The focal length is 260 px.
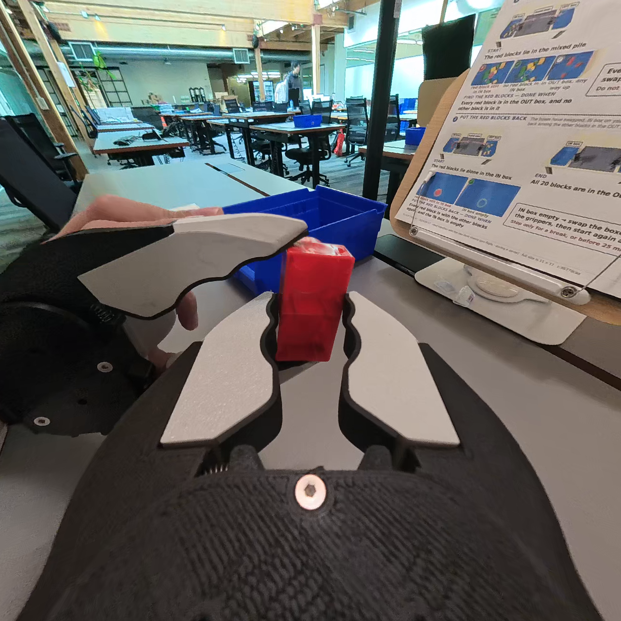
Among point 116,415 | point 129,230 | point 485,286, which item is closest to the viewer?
point 129,230

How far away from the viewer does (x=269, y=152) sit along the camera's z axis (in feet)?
13.47

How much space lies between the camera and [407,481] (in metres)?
0.05

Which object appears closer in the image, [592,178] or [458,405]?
[458,405]

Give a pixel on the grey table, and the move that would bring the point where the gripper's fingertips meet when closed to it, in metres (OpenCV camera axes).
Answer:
(517,401), offset (0.224, 0.106, 0.137)

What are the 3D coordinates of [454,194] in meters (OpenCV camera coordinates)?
(0.198, -0.159, 0.358)

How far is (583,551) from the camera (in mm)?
189

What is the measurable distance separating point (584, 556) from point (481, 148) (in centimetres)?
41.4

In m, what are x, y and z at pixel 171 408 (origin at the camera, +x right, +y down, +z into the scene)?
(-0.037, 0.026, 0.070)

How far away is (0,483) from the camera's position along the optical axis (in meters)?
0.23

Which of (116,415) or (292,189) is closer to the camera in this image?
(116,415)

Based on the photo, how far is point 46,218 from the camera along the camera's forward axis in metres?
0.73

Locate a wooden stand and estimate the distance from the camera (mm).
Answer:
(424,141), 395 mm

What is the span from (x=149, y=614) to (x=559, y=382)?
408 millimetres

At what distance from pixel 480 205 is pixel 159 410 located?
40.3 centimetres

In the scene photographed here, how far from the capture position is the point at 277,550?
43 millimetres

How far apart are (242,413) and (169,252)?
7.1 centimetres

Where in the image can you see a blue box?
(336, 222)

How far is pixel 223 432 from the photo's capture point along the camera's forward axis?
64 mm

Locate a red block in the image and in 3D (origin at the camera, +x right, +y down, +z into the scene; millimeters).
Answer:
(312, 302), at (1, -4, 128)

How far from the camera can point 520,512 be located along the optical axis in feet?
0.17
